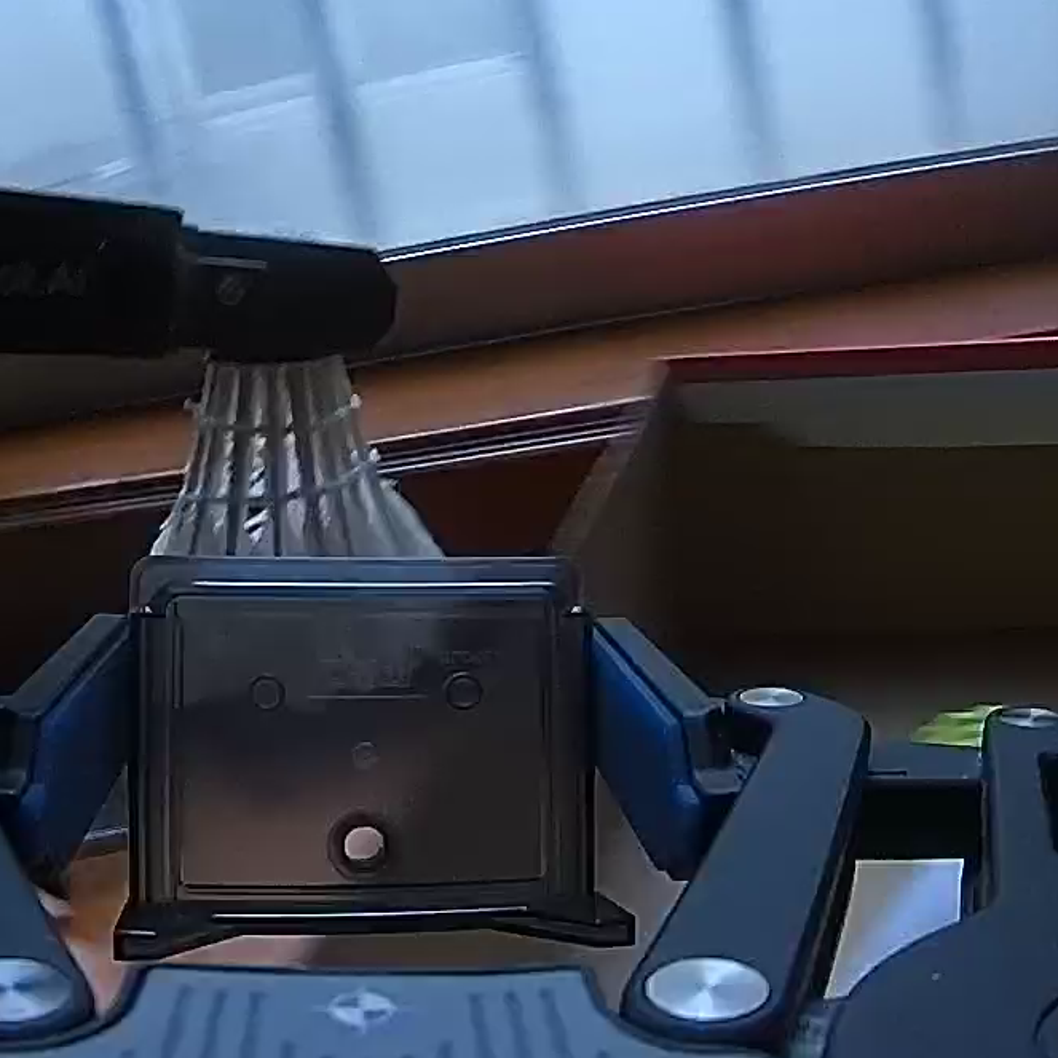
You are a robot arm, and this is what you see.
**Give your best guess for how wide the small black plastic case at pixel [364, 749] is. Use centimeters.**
Around 4.5 centimeters across.

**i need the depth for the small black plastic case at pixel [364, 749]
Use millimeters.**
Close to 112 millimeters.

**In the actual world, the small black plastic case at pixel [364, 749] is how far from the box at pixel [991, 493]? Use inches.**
Looks like 13.6 inches.

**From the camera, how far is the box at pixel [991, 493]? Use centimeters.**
The box at pixel [991, 493] sits about 37.6 centimeters away.

